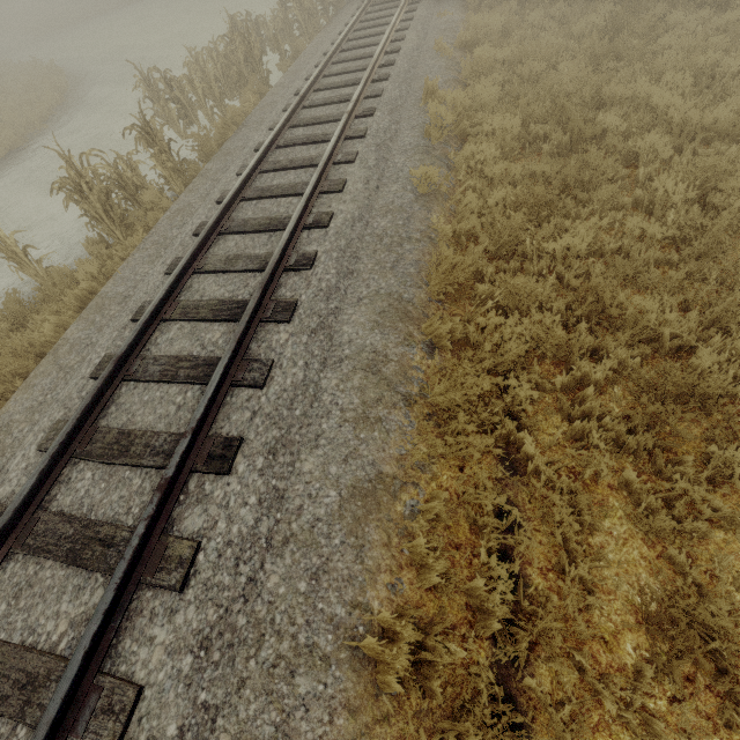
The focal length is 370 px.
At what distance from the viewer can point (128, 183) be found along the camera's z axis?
7879 mm

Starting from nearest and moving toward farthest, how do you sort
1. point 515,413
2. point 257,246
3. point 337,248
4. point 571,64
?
point 515,413 → point 337,248 → point 257,246 → point 571,64

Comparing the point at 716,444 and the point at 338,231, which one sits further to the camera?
the point at 338,231

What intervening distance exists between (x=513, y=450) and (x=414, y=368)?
1.38m

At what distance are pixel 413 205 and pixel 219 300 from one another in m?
3.38

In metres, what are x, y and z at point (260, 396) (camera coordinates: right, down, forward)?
(-1.21, 0.29, 4.09)

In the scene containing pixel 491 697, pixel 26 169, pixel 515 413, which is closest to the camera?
pixel 491 697

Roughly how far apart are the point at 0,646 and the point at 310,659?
8.51 feet

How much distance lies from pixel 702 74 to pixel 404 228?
23.7 feet

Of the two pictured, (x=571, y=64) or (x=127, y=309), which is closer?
(x=127, y=309)

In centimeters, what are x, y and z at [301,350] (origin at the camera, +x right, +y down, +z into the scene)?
(-82, -23, 440)

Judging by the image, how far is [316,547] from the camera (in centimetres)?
320

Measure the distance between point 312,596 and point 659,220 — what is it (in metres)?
6.61

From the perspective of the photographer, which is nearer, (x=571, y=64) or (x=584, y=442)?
(x=584, y=442)

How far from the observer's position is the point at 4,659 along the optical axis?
9.71ft

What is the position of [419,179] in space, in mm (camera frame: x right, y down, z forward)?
(797, -3086, 6004)

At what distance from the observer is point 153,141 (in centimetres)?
838

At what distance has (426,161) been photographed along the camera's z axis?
677 centimetres

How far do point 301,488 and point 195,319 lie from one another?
9.48 ft

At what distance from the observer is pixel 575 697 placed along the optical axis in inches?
109

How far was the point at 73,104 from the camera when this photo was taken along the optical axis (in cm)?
1722

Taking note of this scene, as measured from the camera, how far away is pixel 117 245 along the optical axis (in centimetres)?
755

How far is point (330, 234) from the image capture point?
5.67 meters
